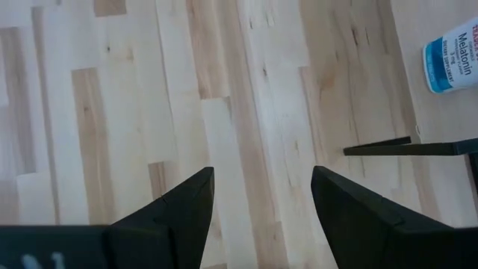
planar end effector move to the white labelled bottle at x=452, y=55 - Right by 6.4 inches / up by 1.9 inches.
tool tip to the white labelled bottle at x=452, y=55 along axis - 4.4 inches.
